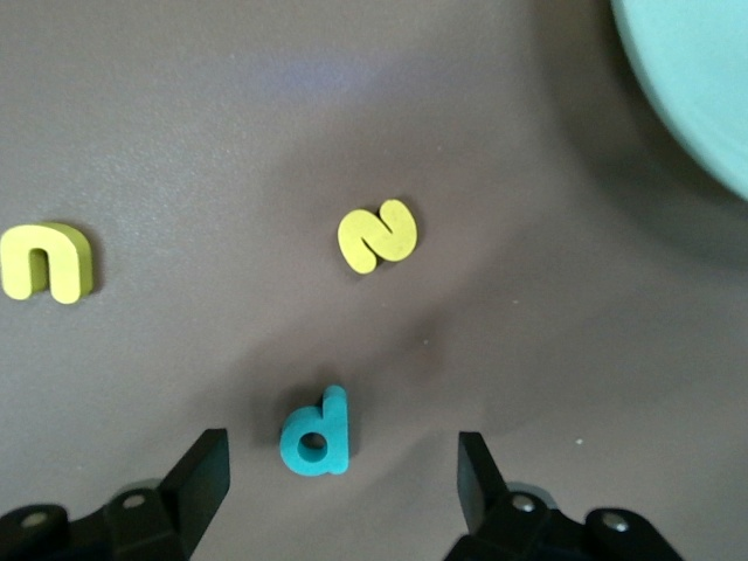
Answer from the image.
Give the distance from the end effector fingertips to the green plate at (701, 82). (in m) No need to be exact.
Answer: 0.17 meters.
